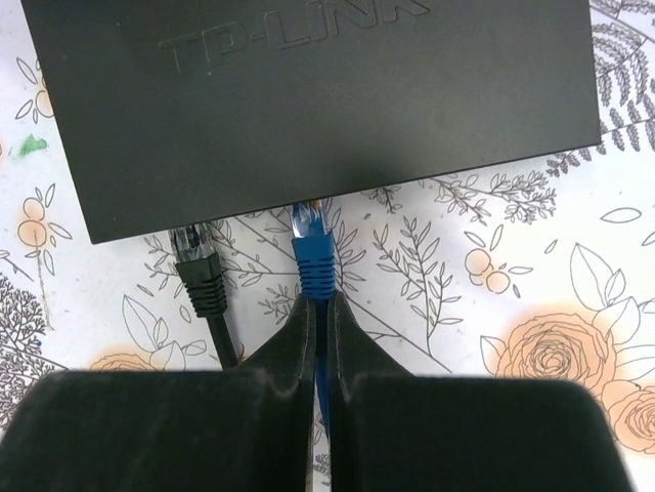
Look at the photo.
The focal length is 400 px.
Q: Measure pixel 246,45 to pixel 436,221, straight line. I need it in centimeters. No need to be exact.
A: A straight line from pixel 246,45 to pixel 436,221 would be 8 centimeters long.
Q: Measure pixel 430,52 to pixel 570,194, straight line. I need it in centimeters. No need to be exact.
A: A straight line from pixel 430,52 to pixel 570,194 would be 7 centimeters long.
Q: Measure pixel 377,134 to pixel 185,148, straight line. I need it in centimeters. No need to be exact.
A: A straight line from pixel 377,134 to pixel 185,148 would be 6 centimeters long.
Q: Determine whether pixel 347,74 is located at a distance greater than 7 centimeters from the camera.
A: yes
